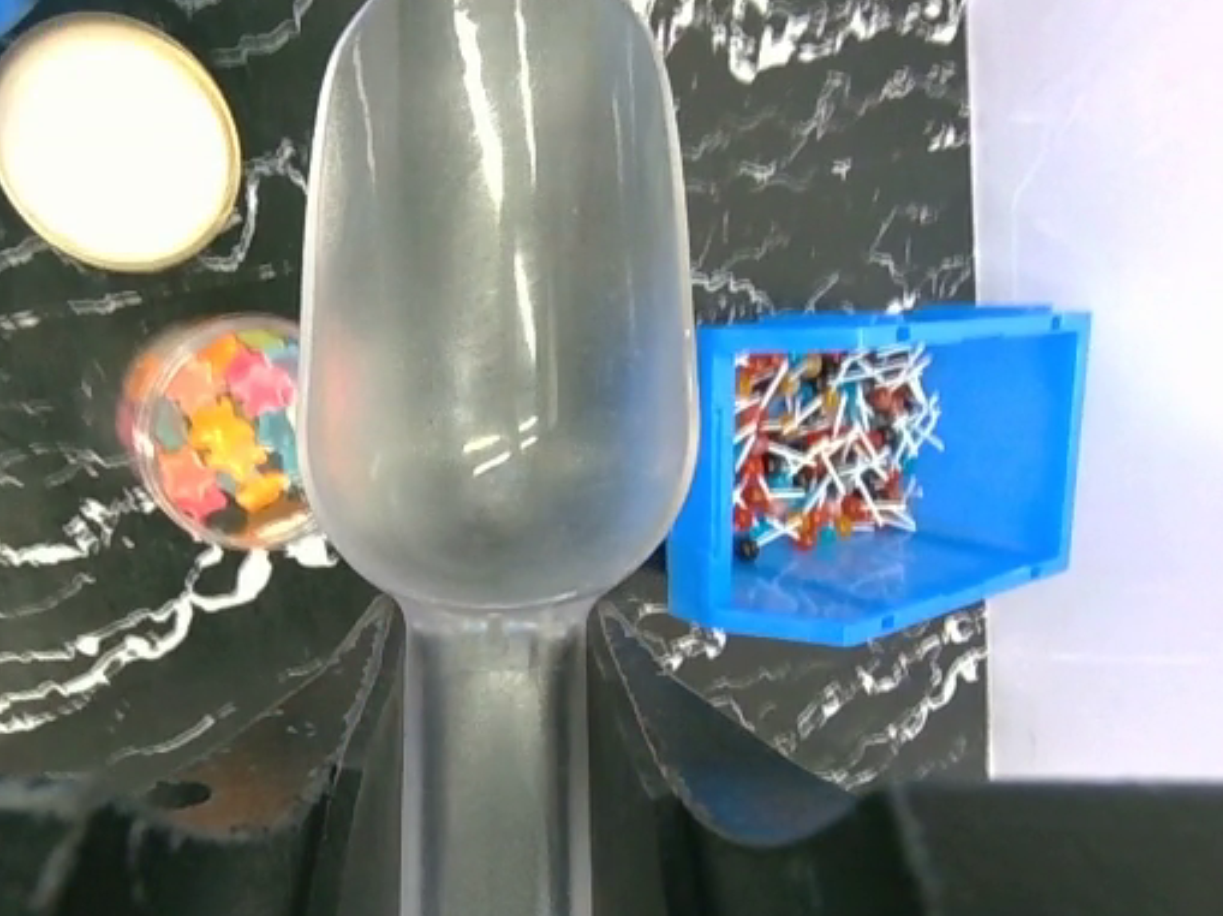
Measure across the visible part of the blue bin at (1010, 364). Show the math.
Actual span ≈ 15.5 cm
Edge pixels: (879, 316), (879, 633)
Span in the image = 633 - 316 = 317 px
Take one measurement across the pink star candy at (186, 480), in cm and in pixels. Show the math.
Actual span ≈ 2.8 cm
Edge pixels: (171, 455), (207, 515)
Span in the image = √((207 - 171)² + (515 - 455)²) = 70 px
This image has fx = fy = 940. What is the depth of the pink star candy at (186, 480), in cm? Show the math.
Distance = focal length · actual span / span in the image = 940 · 2.8 / 70 = 37.6 cm
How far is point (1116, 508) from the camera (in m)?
0.62
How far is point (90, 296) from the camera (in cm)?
35.2
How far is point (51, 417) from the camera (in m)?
0.35
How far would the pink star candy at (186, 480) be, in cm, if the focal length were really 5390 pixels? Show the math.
Distance = focal length · actual span / span in the image = 5390 · 2.8 / 70 = 215.6 cm
